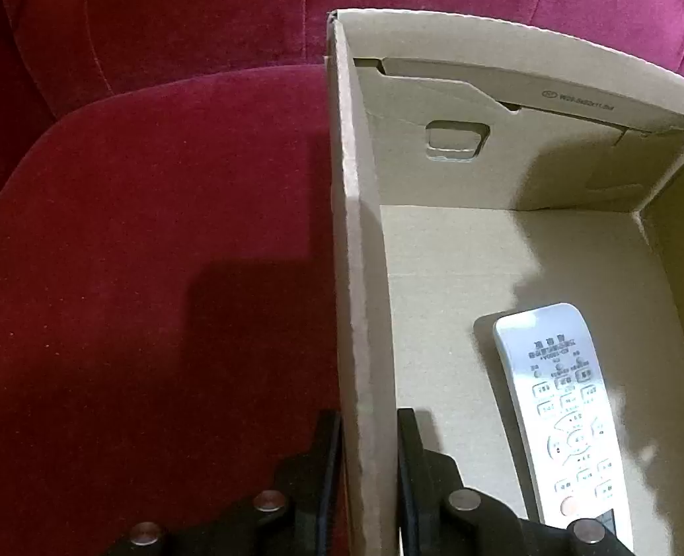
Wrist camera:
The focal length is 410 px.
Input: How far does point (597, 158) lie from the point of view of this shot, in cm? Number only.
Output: 18.3
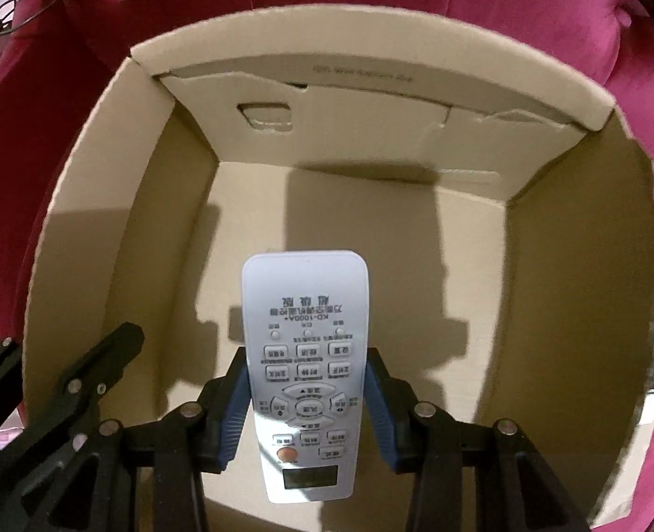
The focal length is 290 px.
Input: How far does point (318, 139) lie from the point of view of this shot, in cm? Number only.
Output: 15.0
